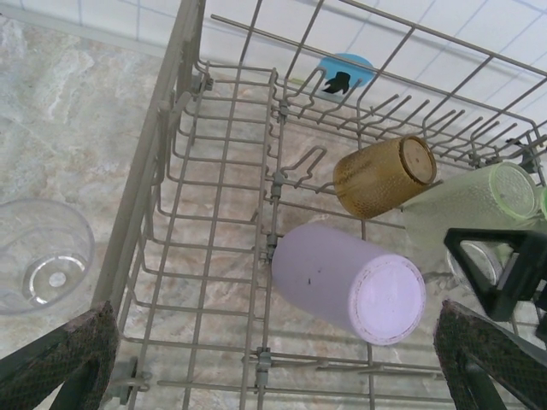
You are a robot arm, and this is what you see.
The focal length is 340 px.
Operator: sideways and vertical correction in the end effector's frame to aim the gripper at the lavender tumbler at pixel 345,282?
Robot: 4.6 centimetres right; 7.2 centimetres down
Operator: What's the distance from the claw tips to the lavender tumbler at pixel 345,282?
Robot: 13.4 centimetres
